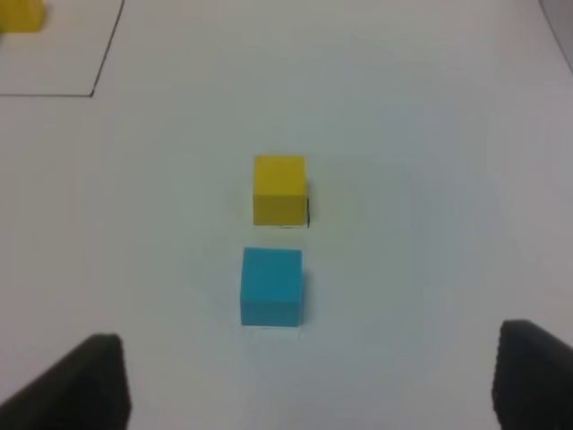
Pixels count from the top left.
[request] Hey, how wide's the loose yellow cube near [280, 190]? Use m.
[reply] 0.033 m
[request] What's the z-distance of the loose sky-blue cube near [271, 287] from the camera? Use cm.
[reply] 29.9 cm
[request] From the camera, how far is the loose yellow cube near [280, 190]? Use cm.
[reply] 34.0 cm
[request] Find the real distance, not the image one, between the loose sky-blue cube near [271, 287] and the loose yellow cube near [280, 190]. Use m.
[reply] 0.069 m
